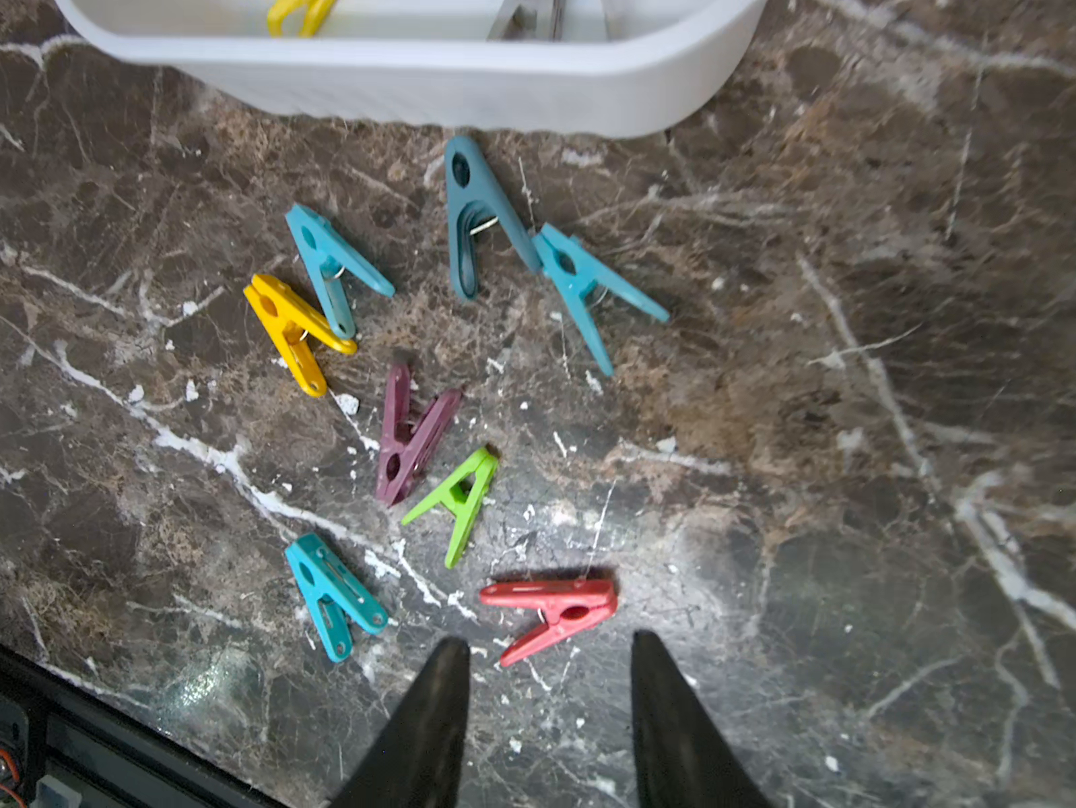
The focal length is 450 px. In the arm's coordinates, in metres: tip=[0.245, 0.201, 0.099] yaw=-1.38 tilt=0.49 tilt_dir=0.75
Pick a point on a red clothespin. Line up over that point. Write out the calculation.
Red clothespin: at (557, 612)
Spot straight below the gripper: (609, 525)
Gap right in the picture ≈ -0.018 m
Gap up in the picture ≈ -0.031 m
Picture right, in the arm's axes = (cos(yaw), sin(yaw)) = (cos(-1.38), sin(-1.38)) = (0.190, -0.982)
Picture up, in the arm's axes = (-sin(yaw), cos(yaw)) = (0.982, 0.190)
Move = gap right · picture right + gap up · picture up = -0.018 · (0.190, -0.982) + (-0.031) · (0.982, 0.190) = (-0.034, 0.012) m
Target = tip + move = (0.245, 0.201) + (-0.034, 0.012) = (0.211, 0.213) m
Length of the move = √((-0.034)² + 0.012²) = 0.036 m
Lined up before moving (within 0.02 m)? 0.036 ≥ 0.02, so no
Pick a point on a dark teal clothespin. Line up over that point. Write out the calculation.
Dark teal clothespin: at (473, 217)
Spot straight below the gripper: (609, 525)
Gap right in the picture ≈ -0.054 m
Gap up in the picture ≈ 0.113 m
Picture right, in the arm's axes = (cos(yaw), sin(yaw)) = (cos(-1.38), sin(-1.38)) = (0.190, -0.982)
Picture up, in the arm's axes = (-sin(yaw), cos(yaw)) = (0.982, 0.190)
Move = gap right · picture right + gap up · picture up = -0.054 · (0.190, -0.982) + 0.113 · (0.982, 0.190) = (0.101, 0.074) m
Target = tip + move = (0.245, 0.201) + (0.101, 0.074) = (0.346, 0.275) m
Length of the move = √(0.101² + 0.074²) = 0.125 m
Lined up before moving (within 0.02 m)? 0.125 ≥ 0.02, so no
